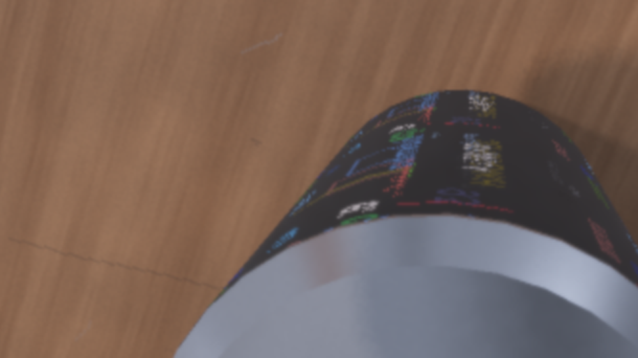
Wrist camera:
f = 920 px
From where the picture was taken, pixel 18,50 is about 0.222 meters away.
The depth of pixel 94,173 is 0.225 meters.
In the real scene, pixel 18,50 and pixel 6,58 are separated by 0.003 meters, point to point.
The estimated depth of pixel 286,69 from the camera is 0.212 meters.
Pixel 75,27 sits 0.218 meters from the camera.
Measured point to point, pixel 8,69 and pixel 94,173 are 0.031 meters apart.
